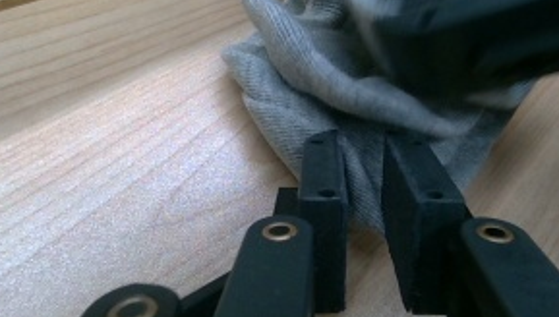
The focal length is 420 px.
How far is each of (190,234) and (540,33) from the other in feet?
0.287

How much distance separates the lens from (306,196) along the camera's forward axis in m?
0.074

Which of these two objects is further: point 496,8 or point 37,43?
point 37,43

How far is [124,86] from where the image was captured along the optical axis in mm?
125

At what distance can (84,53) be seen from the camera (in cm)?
12.9

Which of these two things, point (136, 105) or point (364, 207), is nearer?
point (364, 207)

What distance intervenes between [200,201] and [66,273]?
3.2 cm

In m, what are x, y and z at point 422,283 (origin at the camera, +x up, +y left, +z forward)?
(-0.022, -0.025, 0.072)

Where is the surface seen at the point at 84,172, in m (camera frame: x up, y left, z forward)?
(-0.003, 0.048, 0.109)

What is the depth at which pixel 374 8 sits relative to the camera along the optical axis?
0.091m

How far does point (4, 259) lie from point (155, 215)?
31 mm

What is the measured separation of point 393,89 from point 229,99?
0.169ft

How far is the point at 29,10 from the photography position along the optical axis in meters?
0.134

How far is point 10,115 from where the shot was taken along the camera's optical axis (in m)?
0.115

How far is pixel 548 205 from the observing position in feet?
0.415

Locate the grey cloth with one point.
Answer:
(337, 57)

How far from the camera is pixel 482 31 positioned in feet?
0.250
